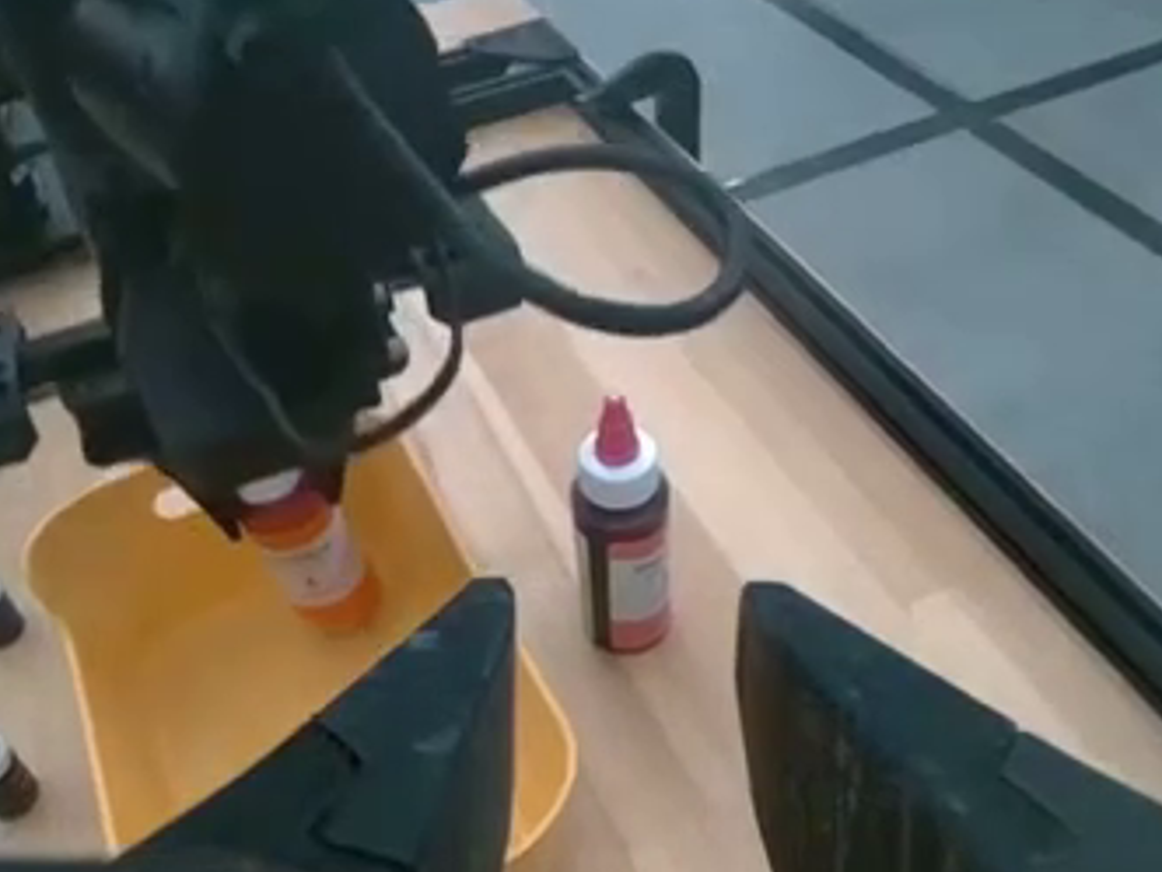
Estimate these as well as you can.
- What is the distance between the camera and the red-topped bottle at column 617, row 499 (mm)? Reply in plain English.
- From where the picture was taken, the red-topped bottle at column 617, row 499 is about 389 millimeters away.
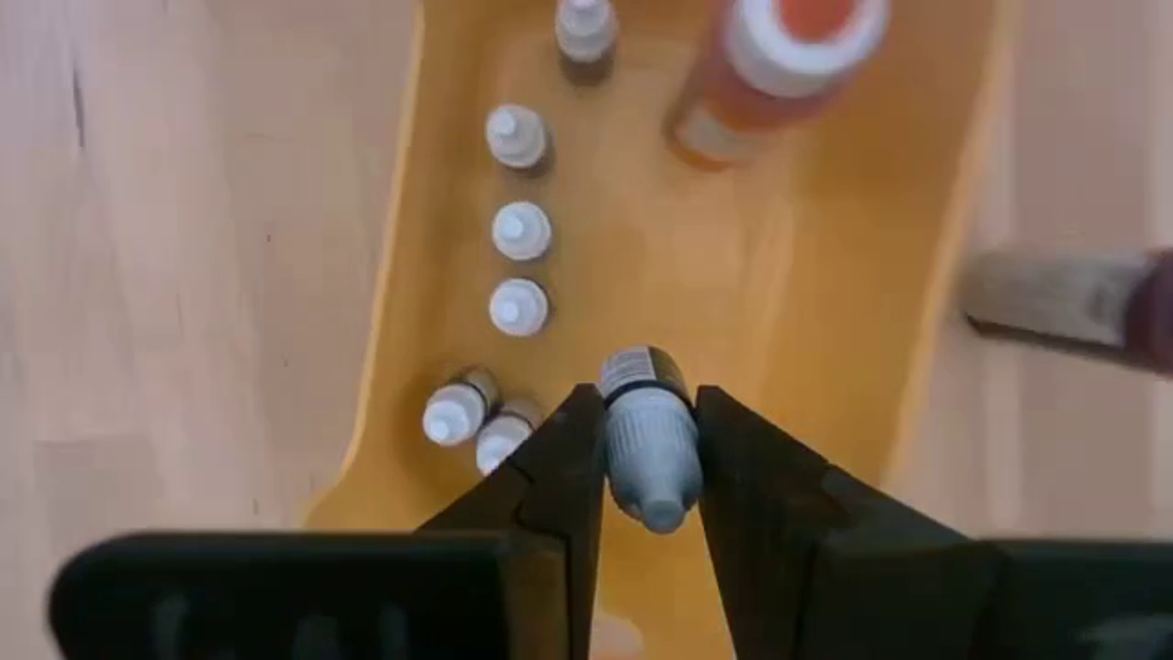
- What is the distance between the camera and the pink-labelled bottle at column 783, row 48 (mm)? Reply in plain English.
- From where the picture was taken, the pink-labelled bottle at column 783, row 48 is about 113 millimeters away.
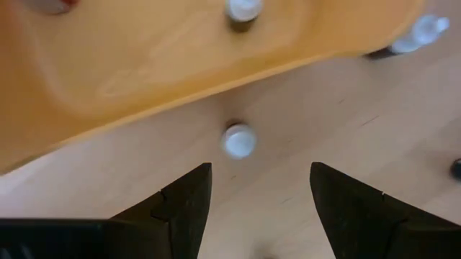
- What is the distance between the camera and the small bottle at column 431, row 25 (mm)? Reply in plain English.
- From where the picture was taken, the small bottle at column 431, row 25 is about 120 millimeters away.
